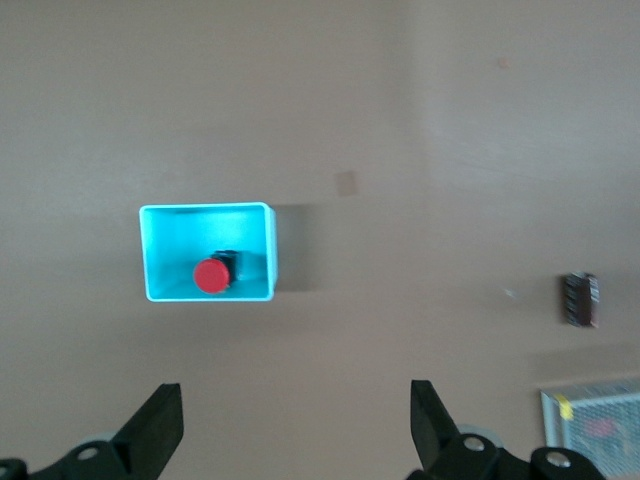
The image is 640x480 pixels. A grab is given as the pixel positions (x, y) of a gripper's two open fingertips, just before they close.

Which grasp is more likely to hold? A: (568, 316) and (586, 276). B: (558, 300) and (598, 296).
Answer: B

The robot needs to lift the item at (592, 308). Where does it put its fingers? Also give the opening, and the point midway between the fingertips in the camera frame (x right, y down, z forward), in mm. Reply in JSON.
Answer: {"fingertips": [[555, 296], [600, 296]], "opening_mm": 53, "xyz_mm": [310, 64, 469]}

